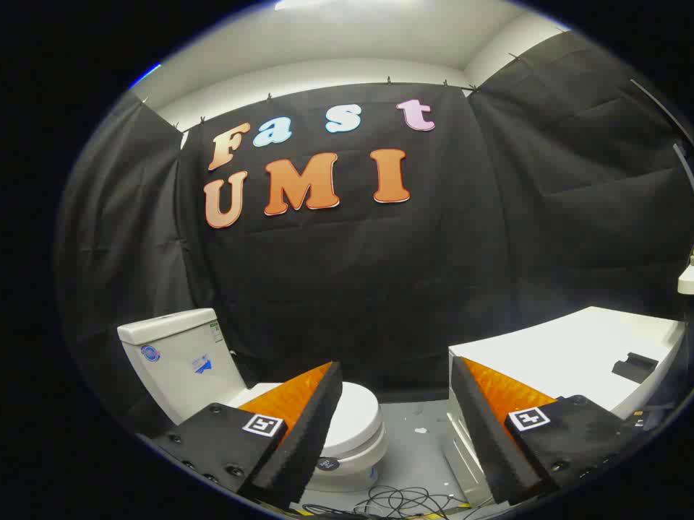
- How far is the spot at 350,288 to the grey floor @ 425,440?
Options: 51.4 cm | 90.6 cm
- 90.6 cm
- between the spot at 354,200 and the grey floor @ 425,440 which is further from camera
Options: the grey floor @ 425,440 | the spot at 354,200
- the spot at 354,200
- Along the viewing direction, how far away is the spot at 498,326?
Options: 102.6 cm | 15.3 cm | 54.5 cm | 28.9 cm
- 102.6 cm
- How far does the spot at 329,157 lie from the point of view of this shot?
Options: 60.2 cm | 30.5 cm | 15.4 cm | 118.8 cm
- 118.8 cm
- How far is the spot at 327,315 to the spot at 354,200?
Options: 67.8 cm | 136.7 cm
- 67.8 cm
